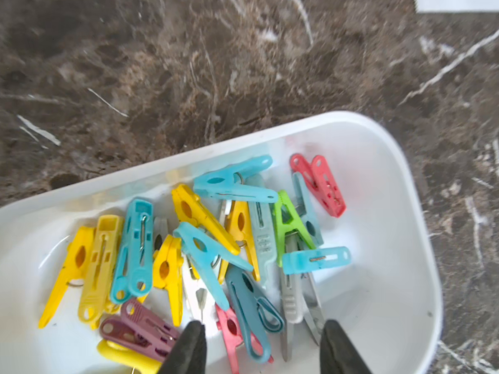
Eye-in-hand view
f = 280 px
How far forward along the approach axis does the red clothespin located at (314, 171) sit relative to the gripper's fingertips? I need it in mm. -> 115 mm
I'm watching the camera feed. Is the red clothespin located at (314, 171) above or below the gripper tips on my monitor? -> above
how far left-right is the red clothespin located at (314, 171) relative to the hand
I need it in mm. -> 37 mm to the right
